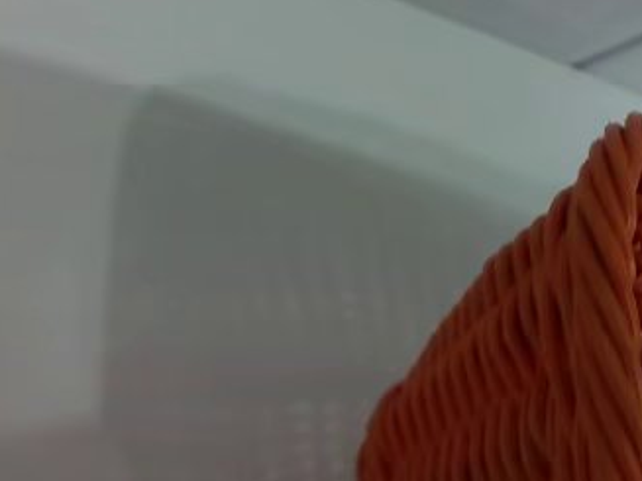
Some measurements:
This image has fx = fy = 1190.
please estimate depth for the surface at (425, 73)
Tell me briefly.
It's 398 millimeters away.

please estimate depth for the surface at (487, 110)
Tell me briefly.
It's 416 millimeters away.

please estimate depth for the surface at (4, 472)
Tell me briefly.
It's 259 millimeters away.

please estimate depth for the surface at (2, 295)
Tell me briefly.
It's 271 millimeters away.

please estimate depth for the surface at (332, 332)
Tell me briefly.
It's 334 millimeters away.

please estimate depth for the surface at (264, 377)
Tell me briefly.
It's 314 millimeters away.

